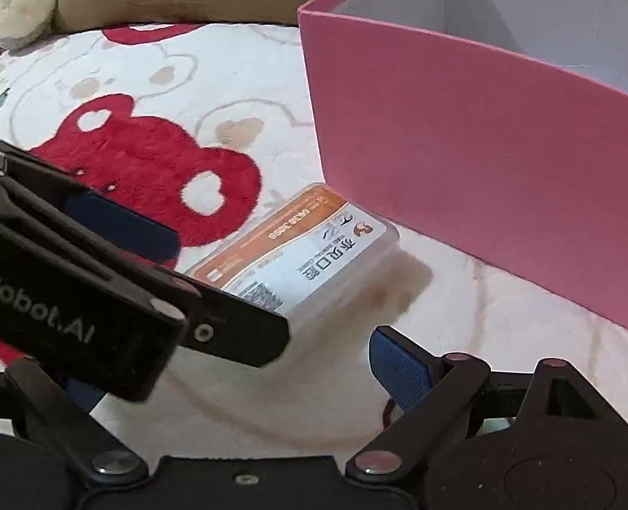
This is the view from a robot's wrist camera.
How much more distant from the viewpoint is the spot at (75,3) than the spot at (484,79), in meters? Answer: 0.344
From the camera's point of view, is the pink box seen at (519,155) or the spot at (261,240) farther away? Answer: spot at (261,240)
What's the distance from my viewpoint to the spot at (139,130), in meters? Answer: 0.322
